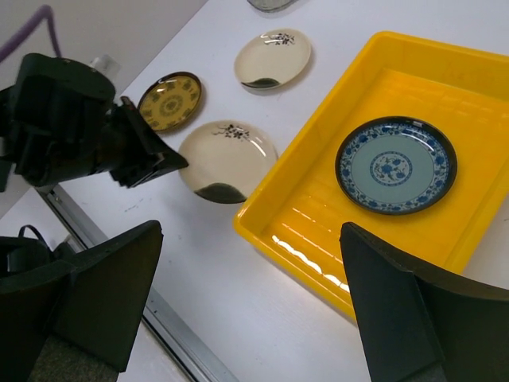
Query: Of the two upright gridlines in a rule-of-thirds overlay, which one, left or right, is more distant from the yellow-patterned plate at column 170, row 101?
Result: right
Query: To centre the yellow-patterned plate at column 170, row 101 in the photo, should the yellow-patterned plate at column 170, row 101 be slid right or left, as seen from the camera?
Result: right
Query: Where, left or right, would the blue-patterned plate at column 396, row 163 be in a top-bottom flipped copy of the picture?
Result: right
